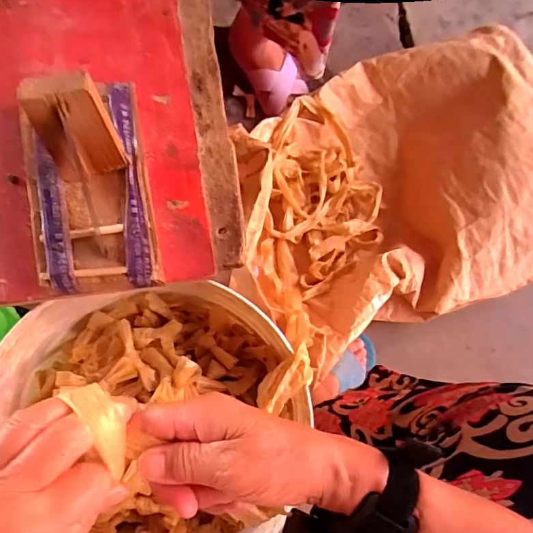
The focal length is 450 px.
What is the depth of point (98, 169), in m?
0.27
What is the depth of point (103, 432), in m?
0.25
